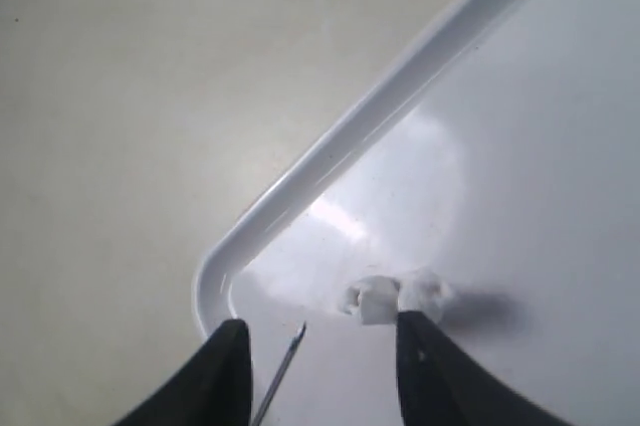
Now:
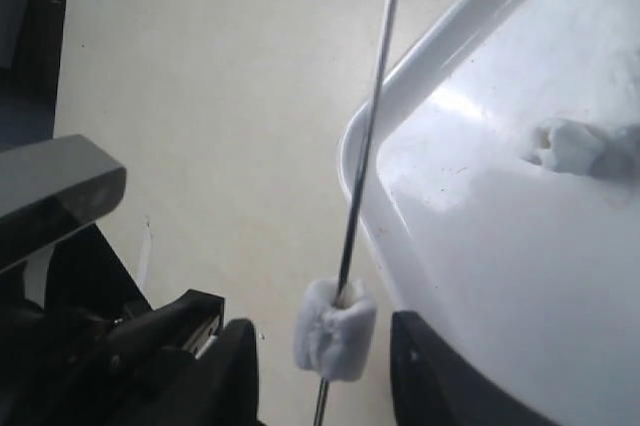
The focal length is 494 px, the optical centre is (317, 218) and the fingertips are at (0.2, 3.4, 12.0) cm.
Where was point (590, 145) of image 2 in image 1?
[389, 303]
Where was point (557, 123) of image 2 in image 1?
[365, 286]
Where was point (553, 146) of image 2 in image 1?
[360, 305]
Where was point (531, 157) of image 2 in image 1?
[346, 311]
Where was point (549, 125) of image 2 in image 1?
[359, 287]
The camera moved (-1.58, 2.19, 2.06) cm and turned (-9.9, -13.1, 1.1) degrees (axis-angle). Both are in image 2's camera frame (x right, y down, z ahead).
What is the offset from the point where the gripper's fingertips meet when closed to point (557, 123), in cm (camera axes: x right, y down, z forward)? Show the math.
Same point in image 1: (365, 286)
Lens distortion: small
Corrected for the turn = (365, 286) rotated by (9.9, 13.1, -1.1) degrees = (484, 199)
Disparity in y = 199 - 123 = 76 px
Pixels from centre = 199 - 218 = -19 px
Depth = (focal length × move down - pixels from centre × move ahead) / disparity = (494 × 2.19 - (-19) × 2.06) / 76 = (1081.86 - (-39.14)) / 76 = 1121 / 76 = 14.8 cm
Right of the camera = (x - centre x) × depth / focal length = (557 - 317) × 14.8 / 494 = 7.2 cm
Down from the camera = (y - centre y) × depth / focal length = (123 - 218) × 14.8 / 494 = -2.8 cm
Offset = (right, down, depth) - fingertips = (7.2, -2.8, 14.8) - (0.2, 3.4, 12.0) = (7.0, -6.2, 2.8) cm
Would the fingertips close on that exact spot? no
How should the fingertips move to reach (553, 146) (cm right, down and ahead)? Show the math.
Same point in image 1: (360, 305)
Lens distortion: small
Corrected for the turn = (360, 305) rotated by (9.9, 13.1, -1.1) degrees = (478, 218)
Disparity in x = 478 - 553 = -75 px
Pixels from centre = 478 - 317 = 161 px
Depth = (focal length × move right - pixels from centre × move ahead) / disparity = (494 × (-1.58) - 161 × 2.06) / (-75) = (-780.52 - 331.66) / (-75) = -1112.18 / (-75) = 14.8 cm
Right of the camera = (x - centre x) × depth / focal length = (553 - 317) × 14.8 / 494 = 7.1 cm
Down from the camera = (y - centre y) × depth / focal length = (146 - 218) × 14.8 / 494 = -2.2 cm
Offset = (right, down, depth) - fingertips = (7.1, -2.2, 14.8) - (0.2, 3.4, 12.0) = (6.9, -5.6, 2.8) cm
Would the fingertips close on that exact spot? no
